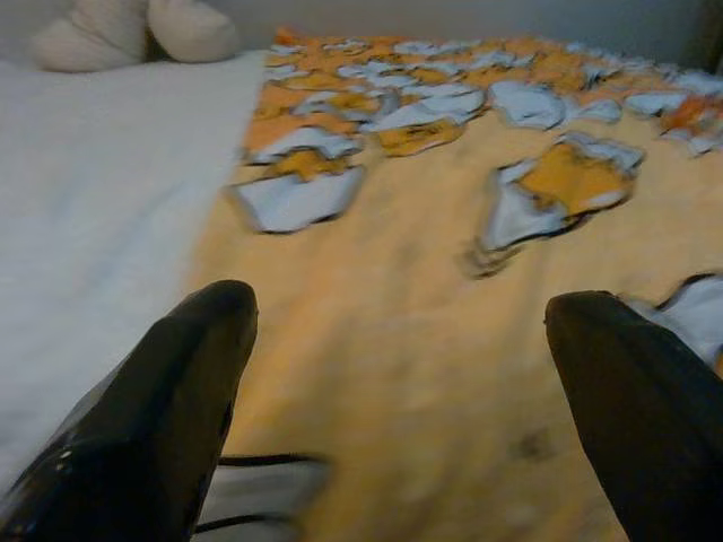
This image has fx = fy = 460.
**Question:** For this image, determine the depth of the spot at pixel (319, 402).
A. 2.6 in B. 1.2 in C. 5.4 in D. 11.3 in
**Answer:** D

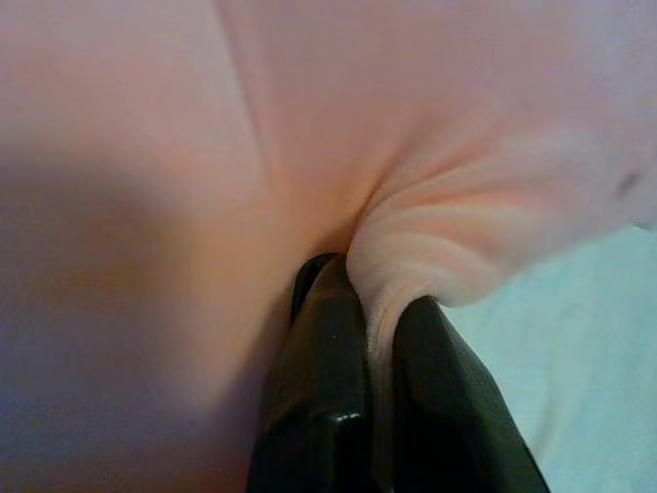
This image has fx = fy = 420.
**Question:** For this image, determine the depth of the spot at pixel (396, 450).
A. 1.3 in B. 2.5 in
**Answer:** B

